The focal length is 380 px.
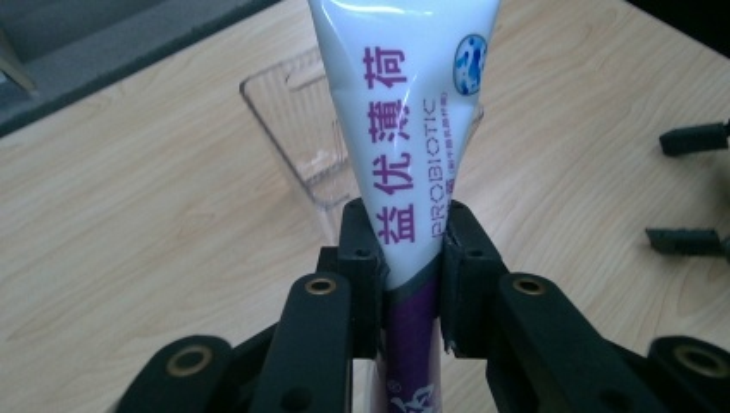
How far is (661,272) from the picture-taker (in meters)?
0.276

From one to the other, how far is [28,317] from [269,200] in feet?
0.612

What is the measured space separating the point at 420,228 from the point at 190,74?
0.363 metres

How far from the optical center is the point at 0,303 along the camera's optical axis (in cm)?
26.8

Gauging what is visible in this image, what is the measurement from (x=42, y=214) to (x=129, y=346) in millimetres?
142

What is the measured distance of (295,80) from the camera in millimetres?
224

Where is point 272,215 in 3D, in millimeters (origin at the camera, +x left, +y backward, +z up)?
(74, -299, -7)

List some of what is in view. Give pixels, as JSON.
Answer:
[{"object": "clear plastic box", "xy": [288, 121]}]

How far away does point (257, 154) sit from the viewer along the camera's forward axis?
32.5cm

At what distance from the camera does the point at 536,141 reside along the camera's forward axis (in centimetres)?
32.8

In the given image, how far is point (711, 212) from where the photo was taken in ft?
0.975

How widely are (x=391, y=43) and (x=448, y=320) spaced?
60mm

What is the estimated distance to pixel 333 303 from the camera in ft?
0.220

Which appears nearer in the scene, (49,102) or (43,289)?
(43,289)

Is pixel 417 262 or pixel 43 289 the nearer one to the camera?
pixel 417 262

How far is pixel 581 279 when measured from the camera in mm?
273

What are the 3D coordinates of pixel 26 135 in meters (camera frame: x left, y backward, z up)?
(0.306, -0.335, 0.065)

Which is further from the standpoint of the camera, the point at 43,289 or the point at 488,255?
the point at 43,289
